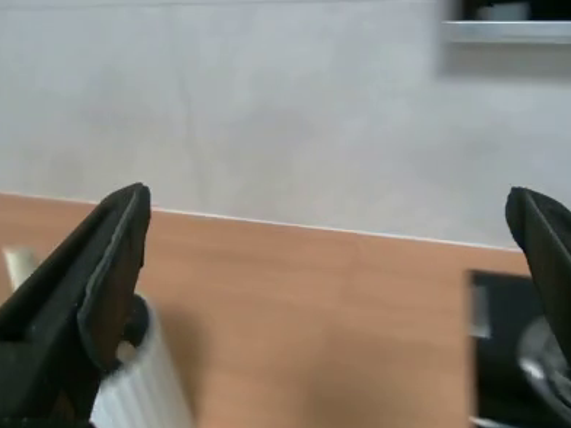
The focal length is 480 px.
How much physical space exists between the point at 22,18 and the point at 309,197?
23.36 inches

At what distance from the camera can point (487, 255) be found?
2.630ft

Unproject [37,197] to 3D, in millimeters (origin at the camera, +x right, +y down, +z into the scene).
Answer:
(-544, -37, 1060)

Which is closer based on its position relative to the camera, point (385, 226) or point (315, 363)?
point (315, 363)

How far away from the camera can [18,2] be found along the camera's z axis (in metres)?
0.83

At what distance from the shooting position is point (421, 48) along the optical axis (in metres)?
0.69

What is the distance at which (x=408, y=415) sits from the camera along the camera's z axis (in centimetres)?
56.0

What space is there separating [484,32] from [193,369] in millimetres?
560

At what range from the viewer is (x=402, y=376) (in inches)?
23.96

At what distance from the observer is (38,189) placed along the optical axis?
1073 mm

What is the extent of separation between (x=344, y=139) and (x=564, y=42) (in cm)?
34.0

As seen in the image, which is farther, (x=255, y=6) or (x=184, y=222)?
(x=184, y=222)

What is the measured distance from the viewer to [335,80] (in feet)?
2.44

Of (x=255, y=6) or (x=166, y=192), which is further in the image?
(x=166, y=192)

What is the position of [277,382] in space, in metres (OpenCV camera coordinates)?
(-0.010, 0.214, 0.612)

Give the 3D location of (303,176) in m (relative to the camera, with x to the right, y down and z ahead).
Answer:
(0.032, -0.067, 0.856)

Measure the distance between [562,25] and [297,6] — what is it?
0.35 metres

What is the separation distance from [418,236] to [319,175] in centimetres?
20.9

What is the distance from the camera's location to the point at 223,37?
29.83 inches

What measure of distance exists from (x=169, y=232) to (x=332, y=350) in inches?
16.13

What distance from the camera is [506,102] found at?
0.69 metres
